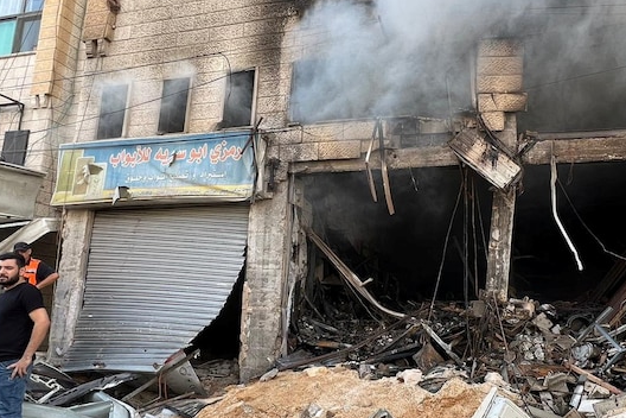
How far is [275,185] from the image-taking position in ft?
26.7

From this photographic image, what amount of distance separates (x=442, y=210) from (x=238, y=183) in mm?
4282

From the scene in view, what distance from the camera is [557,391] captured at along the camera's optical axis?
499cm

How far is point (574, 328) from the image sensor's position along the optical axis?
6229 mm

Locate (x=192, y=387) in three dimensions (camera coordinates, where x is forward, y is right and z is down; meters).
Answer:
(7.23, -1.68, 2.57)

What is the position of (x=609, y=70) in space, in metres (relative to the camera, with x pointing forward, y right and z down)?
(7.08, 4.66, -2.18)

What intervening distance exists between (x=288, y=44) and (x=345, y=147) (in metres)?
2.25

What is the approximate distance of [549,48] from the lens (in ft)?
23.8

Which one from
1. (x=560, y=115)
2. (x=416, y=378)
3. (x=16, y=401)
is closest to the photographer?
(x=16, y=401)

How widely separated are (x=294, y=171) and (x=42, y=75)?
6245 mm

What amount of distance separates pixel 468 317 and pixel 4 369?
5083mm

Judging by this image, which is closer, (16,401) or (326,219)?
(16,401)

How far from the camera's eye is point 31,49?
1155 cm

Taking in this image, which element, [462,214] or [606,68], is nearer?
[606,68]

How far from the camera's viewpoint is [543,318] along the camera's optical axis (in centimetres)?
608

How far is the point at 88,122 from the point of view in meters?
10.1

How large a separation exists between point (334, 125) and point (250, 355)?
12.7ft

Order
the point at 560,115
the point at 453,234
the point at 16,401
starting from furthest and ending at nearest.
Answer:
the point at 453,234, the point at 560,115, the point at 16,401

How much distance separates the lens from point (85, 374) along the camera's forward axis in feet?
27.7

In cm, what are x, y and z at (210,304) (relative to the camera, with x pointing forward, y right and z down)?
(812, -160, 155)

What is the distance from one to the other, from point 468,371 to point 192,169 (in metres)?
5.45

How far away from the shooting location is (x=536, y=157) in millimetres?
6616

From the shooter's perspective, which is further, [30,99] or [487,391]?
[30,99]
